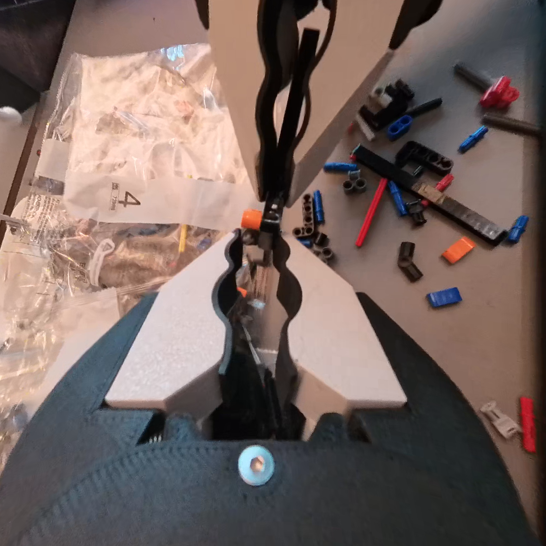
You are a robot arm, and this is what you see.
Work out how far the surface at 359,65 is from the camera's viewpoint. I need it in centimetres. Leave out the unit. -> 9.1
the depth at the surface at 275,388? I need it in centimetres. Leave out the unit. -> 18.5
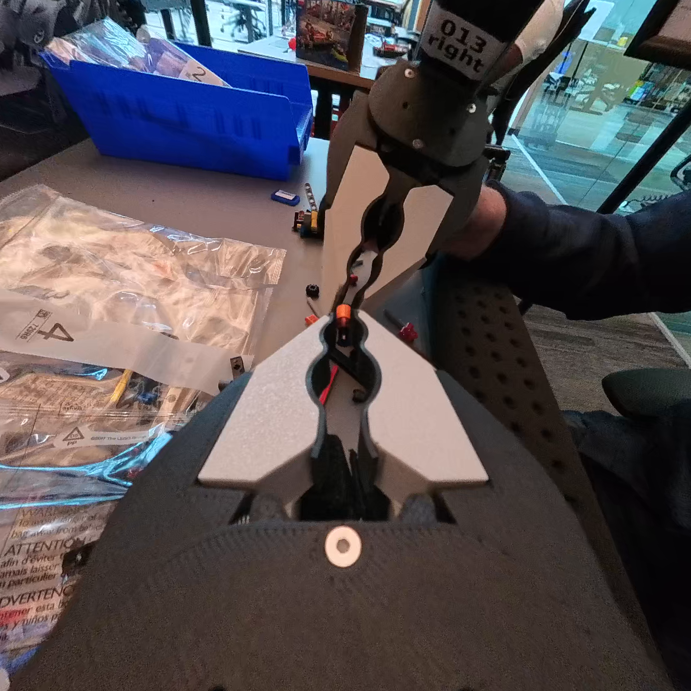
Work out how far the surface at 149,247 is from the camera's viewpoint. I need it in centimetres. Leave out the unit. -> 26.0
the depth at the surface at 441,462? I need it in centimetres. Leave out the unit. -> 6.7
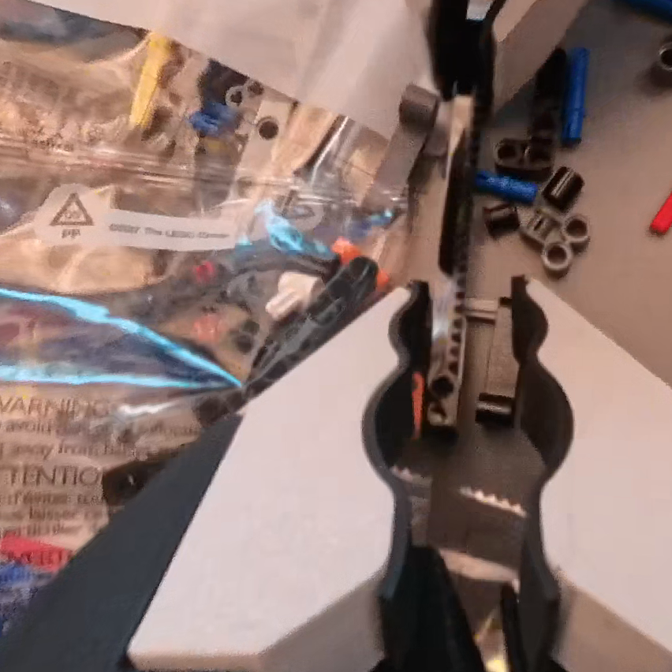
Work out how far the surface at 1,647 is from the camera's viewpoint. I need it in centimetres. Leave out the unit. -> 7.2
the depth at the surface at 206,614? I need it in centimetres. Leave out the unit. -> 7.0
